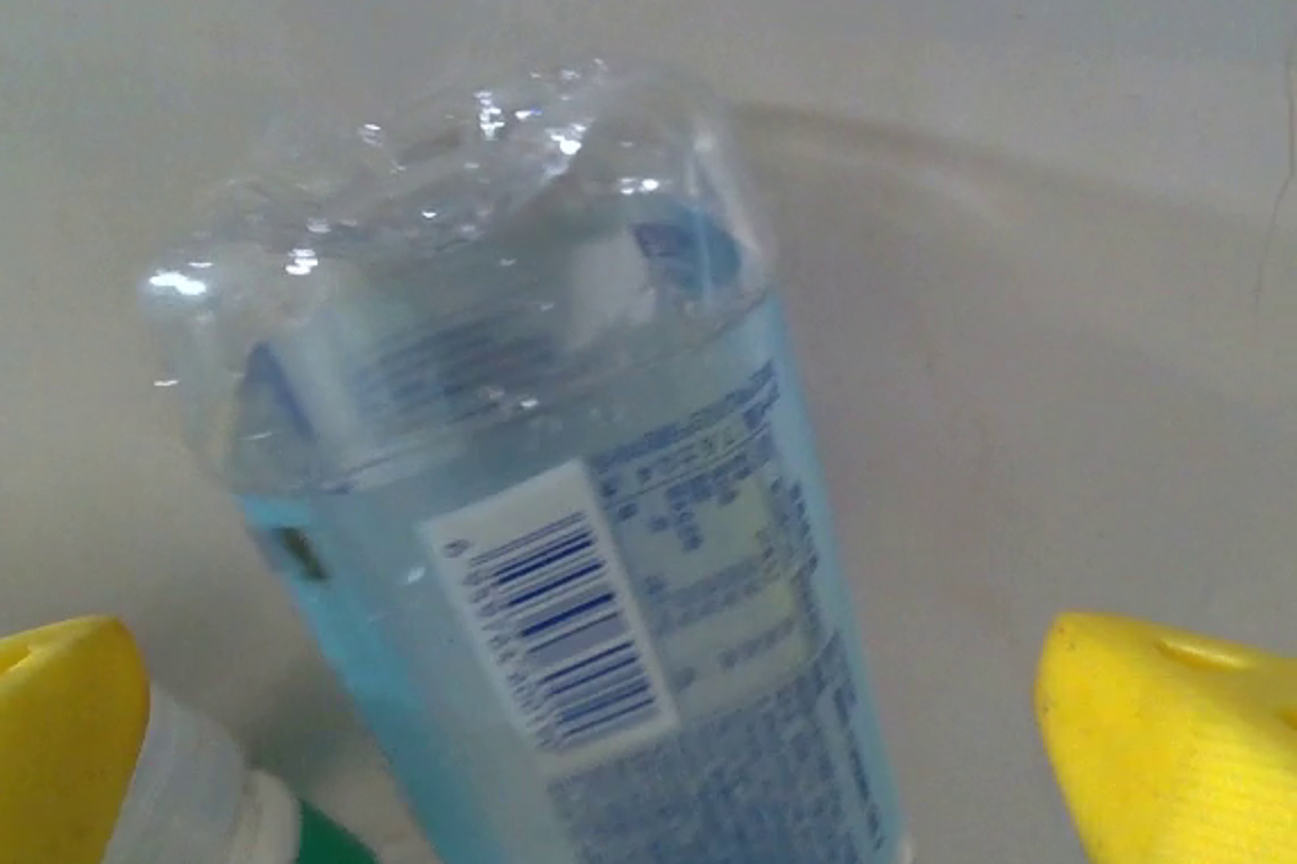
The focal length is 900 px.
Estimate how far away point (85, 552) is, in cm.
13.0
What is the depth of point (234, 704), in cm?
14.5
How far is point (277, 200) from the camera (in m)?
0.117
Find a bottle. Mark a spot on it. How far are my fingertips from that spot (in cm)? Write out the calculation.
Where the fingertips would meet: pixel (587, 661), depth ≈ 9.4 cm
Bottle: pixel (477, 352), depth ≈ 7.7 cm
Forward = object depth − fingertip depth = 7.7 − 9.4 = -1.7 cm
Right of the fingertips ≈ -1.0 cm
Down from the fingertips ≈ -3.3 cm
Total distance = √(forward² + right² + down²) = √((-1.7)² + (-1.0)² + (-3.3)²) = 3.8 cm
